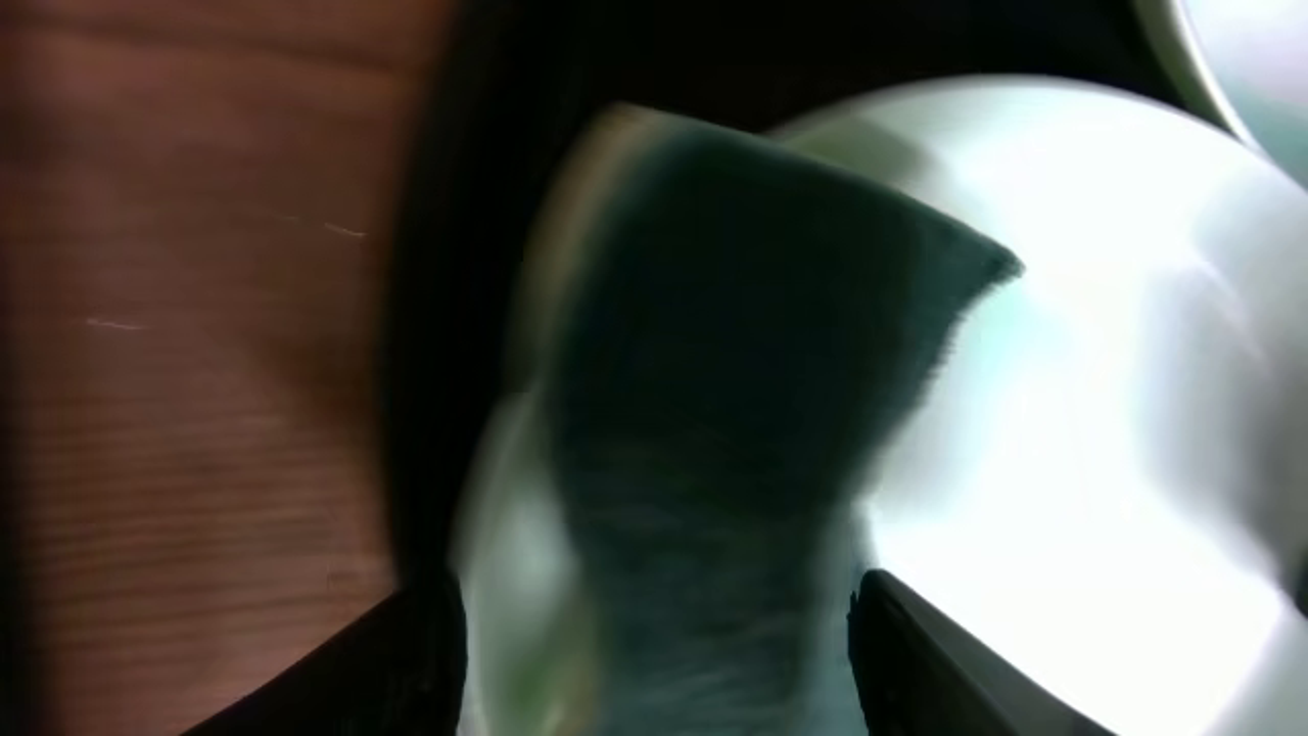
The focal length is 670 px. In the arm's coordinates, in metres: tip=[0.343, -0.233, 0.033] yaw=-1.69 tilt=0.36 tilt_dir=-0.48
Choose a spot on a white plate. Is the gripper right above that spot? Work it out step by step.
White plate: at (1114, 409)
Going straight down, the gripper lands at: (631, 518)
Gap right in the image ≈ 0.100 m
Gap up in the image ≈ 0.021 m
Image right, in the arm's axes = (cos(yaw), sin(yaw)) = (cos(-1.69), sin(-1.69)) = (-0.119, -0.993)
Image up, in the arm's axes = (-sin(yaw), cos(yaw)) = (0.993, -0.119)
Move = gap right × image right + gap up × image up = 0.100 × (-0.119, -0.993) + 0.021 × (0.993, -0.119) = (0.009, -0.102) m
Target = tip + move = (0.343, -0.233) + (0.009, -0.102) = (0.352, -0.335) m
Length of the move = √(0.009² + (-0.102)²) = 0.102 m
Lined up (within 0.02 m)? 0.102 ≥ 0.02, so no
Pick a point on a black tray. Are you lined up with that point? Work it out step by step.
Black tray: at (460, 225)
Going straight down, the gripper lands at: (631, 518)
Gap right in the image ≈ -0.031 m
Gap up in the image ≈ 0.056 m
Image right, in the arm's axes = (cos(yaw), sin(yaw)) = (cos(-1.69), sin(-1.69)) = (-0.119, -0.993)
Image up, in the arm's axes = (-sin(yaw), cos(yaw)) = (0.993, -0.119)
Move = gap right × image right + gap up × image up = -0.031 × (-0.119, -0.993) + 0.056 × (0.993, -0.119) = (0.059, 0.024) m
Target = tip + move = (0.343, -0.233) + (0.059, 0.024) = (0.402, -0.209) m
Length of the move = √(0.059² + 0.024²) = 0.064 m
Lined up (within 0.02 m)? 0.064 ≥ 0.02, so no
